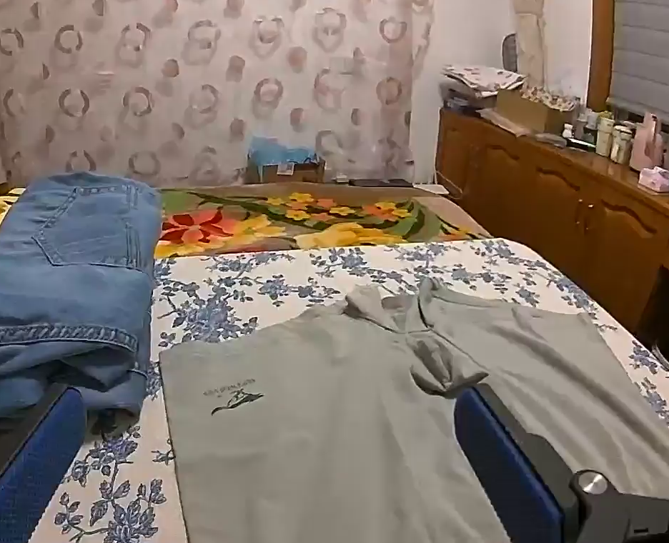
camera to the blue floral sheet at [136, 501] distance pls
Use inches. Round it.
The blue floral sheet at [136, 501] sits about 8 inches away.
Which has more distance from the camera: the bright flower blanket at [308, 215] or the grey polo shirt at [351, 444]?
I'd go with the bright flower blanket.
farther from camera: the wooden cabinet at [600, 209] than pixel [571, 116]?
No.
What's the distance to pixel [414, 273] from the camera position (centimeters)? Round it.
Its depth is about 49 centimeters.
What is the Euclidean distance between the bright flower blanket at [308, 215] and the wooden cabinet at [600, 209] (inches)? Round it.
Roughly 41 inches.
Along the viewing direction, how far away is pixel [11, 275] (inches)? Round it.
Maybe 10 inches.
